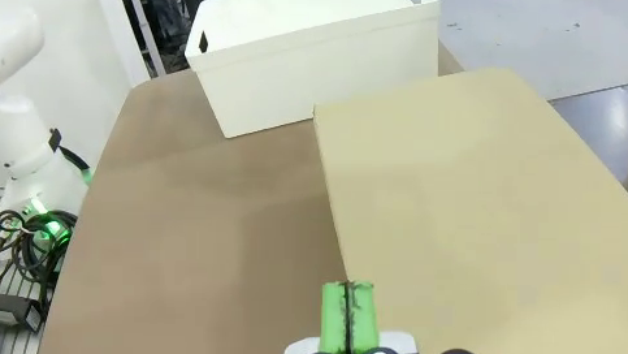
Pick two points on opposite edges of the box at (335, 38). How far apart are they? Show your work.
Real span ≈ 33.1 cm
Edge pixels: (197, 73), (438, 13)
Span in the image = √((438 − 197)² + (73 − 13)²) = 248 px
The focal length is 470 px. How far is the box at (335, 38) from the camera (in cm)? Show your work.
Depth = focal length × real span / span in the image = 470 × 33.1 / 248 = 62.7 cm
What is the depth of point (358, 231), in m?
0.332
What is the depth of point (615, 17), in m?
2.930
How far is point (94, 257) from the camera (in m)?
0.519
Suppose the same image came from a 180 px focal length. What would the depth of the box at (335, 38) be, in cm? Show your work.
Depth = focal length × real span / span in the image = 180 × 33.1 / 248 = 24.0 cm
